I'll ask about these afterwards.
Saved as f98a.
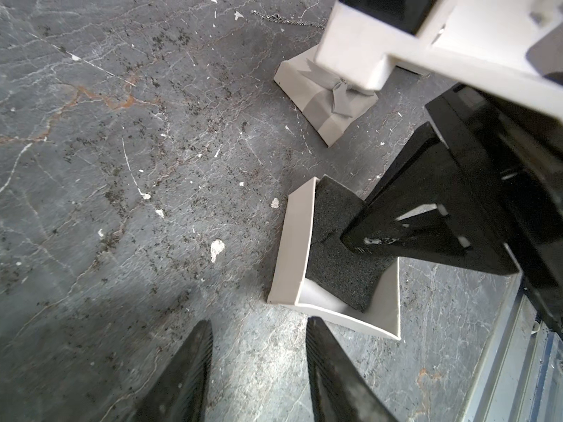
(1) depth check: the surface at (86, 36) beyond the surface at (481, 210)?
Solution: Yes
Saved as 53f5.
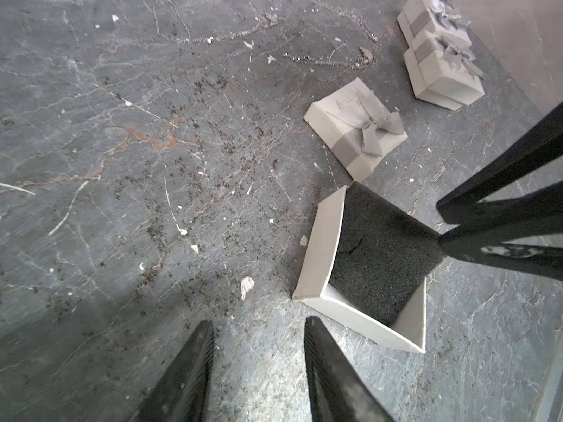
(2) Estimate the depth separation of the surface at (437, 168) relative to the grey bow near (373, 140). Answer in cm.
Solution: 7.3cm more distance.
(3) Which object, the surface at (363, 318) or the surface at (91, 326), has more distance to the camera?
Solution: That would be the surface at (363, 318).
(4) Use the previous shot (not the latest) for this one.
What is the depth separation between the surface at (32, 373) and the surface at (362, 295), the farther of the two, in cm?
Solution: Roughly 7.3cm farther from the camera.
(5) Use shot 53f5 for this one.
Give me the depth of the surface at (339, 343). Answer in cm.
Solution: 16.1cm, roughly.
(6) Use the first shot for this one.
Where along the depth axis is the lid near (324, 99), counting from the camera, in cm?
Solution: Somewhere near 19.3cm.
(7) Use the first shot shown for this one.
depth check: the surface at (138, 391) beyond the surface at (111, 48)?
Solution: No
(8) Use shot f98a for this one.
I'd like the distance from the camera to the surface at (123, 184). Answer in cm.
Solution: The surface at (123, 184) sits about 12.6cm away.
